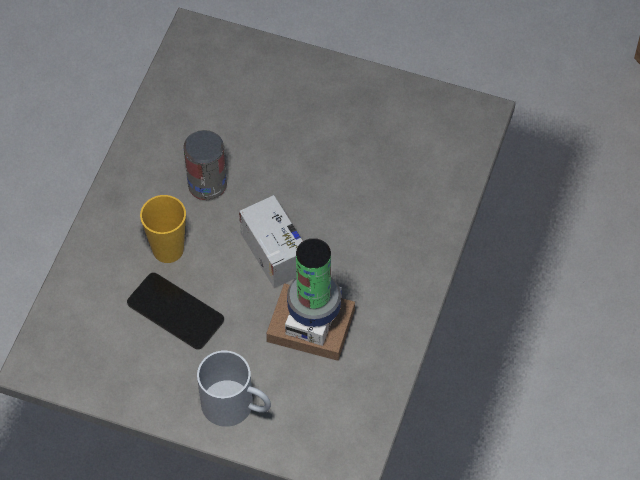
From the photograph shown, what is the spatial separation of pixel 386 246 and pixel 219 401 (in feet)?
1.412

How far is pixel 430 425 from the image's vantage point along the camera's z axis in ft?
11.533

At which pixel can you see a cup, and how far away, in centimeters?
[164,227], 299.1 centimeters

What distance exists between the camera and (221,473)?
3.464 metres

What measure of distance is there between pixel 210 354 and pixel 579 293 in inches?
44.10

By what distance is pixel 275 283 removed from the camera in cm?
295.4

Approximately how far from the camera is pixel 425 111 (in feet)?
10.323

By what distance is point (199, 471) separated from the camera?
136.48 inches

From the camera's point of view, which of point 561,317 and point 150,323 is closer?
point 150,323

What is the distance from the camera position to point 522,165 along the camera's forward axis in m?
3.824

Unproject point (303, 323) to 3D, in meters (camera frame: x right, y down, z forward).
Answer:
(-0.026, 0.131, 2.846)

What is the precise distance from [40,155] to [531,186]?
3.415ft

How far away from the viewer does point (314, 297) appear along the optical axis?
9.170ft

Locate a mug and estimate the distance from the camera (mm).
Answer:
[227,389], 2867 mm

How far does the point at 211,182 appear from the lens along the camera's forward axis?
3003 mm

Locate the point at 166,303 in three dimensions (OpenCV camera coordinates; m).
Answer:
(-0.250, 0.103, 2.943)

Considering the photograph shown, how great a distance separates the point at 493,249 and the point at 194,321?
0.978 meters

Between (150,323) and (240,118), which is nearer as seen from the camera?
(150,323)

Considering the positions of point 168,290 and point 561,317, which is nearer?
point 168,290
